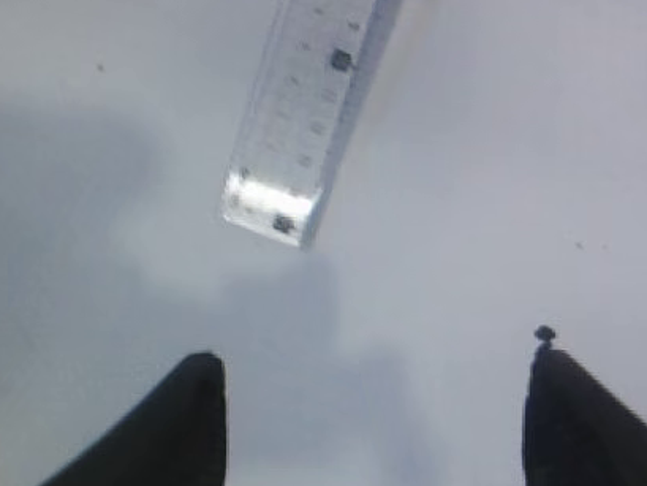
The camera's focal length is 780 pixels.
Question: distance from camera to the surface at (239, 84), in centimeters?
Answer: 22.5 centimeters.

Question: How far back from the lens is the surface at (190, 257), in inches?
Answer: 9.2 inches.

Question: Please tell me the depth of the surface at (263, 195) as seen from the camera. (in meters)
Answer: 0.229 meters.

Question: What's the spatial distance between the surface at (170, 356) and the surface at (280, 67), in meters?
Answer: 0.093 meters.

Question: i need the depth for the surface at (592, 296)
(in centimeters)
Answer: 22.6 centimeters.

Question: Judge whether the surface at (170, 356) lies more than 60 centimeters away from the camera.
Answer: Nope.

